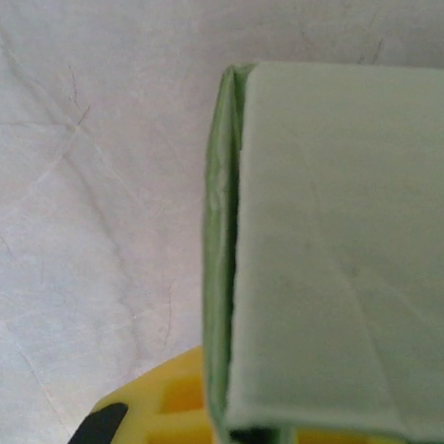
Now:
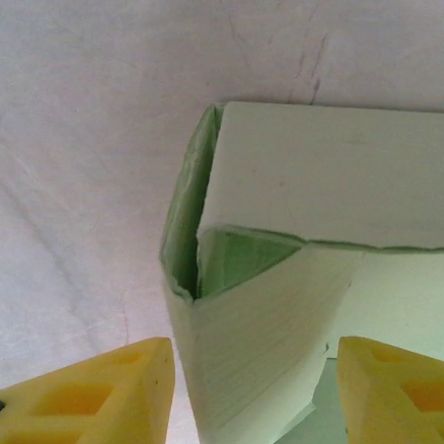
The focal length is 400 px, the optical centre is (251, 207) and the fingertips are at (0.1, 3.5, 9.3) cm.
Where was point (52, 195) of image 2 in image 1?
[121, 183]
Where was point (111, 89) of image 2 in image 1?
[190, 85]
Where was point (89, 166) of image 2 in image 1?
[161, 156]
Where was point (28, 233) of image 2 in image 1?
[94, 220]
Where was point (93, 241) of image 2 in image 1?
[152, 229]
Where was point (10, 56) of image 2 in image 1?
[107, 55]
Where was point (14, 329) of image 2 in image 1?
[62, 318]
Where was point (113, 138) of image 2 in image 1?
[185, 130]
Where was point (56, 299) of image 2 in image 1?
[107, 287]
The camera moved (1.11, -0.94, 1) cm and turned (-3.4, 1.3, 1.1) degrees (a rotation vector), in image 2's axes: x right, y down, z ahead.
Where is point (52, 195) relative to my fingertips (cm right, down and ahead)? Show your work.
Same point in image 1: (121, 183)
Lens distortion: small
With the camera's turn undone = (121, 183) rotated by (3.4, -1.3, -1.1) degrees = (110, 161)
Shift in x = 110 − 52 = 58 px
Pixels from centre = 110 − 251 = -141 px
Depth = (focal length × move right − pixels from centre × move ahead) ÷ shift = (400 × 1.11 − (-141) × 1) ÷ 58 = (444 − (-141)) ÷ 58 = 585 ÷ 58 = 10.1 cm
Right of the camera = (x − centre x) × depth ÷ focal length = (52 − 251) × 10.1 ÷ 400 = -5.0 cm
Down from the camera = (y − centre y) × depth ÷ focal length = (195 − 207) × 10.1 ÷ 400 = -0.3 cm
From the fingertips = (right, down, depth) − fingertips = (-5.0, -0.3, 10.1) − (0.1, 3.5, 9.3) = (-5.1, -3.8, 0.8) cm
Between the fingers? no
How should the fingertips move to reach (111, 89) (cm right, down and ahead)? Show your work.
Same point in image 1: (190, 85)
Lens distortion: small
With the camera's turn undone = (190, 85) rotated by (3.4, -1.3, -1.1) degrees = (177, 59)
Shift in x = 177 − 111 = 66 px
Pixels from centre = 177 − 251 = -74 px
Depth = (focal length × move right − pixels from centre × move ahead) ÷ shift = (400 × 1.11 − (-74) × 1) ÷ 66 = (444 − (-74)) ÷ 66 = 518 ÷ 66 = 7.8 cm
Right of the camera = (x − centre x) × depth ÷ focal length = (111 − 251) × 7.8 ÷ 400 = -2.7 cm
Down from the camera = (y − centre y) × depth ÷ focal length = (89 − 207) × 7.8 ÷ 400 = -2.3 cm
From the fingertips = (right, down, depth) − fingertips = (-2.7, -2.3, 7.8) − (0.1, 3.5, 9.3) = (-2.8, -5.8, -1.5) cm
Between the fingers? no
